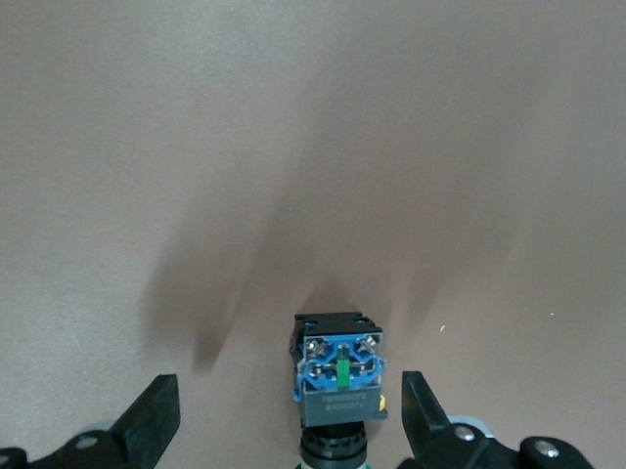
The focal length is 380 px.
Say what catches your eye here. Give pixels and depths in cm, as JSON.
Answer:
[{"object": "blue-black button", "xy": [341, 375], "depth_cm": 15.3}]

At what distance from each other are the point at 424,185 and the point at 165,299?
0.13m

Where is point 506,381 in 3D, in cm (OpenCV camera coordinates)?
(10.2, 7.7, 20.1)

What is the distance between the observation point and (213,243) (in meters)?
0.16

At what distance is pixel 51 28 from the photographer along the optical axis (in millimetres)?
139

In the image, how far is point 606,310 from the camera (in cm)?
21.0

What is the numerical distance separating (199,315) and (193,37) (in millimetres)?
114

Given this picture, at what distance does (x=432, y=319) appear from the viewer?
0.19m

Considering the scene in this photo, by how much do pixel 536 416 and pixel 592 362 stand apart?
0.147 ft

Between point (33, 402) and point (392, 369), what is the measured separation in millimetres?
155

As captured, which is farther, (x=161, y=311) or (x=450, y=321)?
(x=450, y=321)

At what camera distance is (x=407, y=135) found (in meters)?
0.17

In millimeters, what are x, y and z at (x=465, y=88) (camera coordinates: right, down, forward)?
(70, -71, 178)

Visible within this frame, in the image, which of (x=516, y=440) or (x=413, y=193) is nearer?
(x=413, y=193)

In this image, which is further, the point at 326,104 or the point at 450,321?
the point at 450,321

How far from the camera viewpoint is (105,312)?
0.15 m

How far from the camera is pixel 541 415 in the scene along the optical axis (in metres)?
0.21

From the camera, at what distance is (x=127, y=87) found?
14.7cm
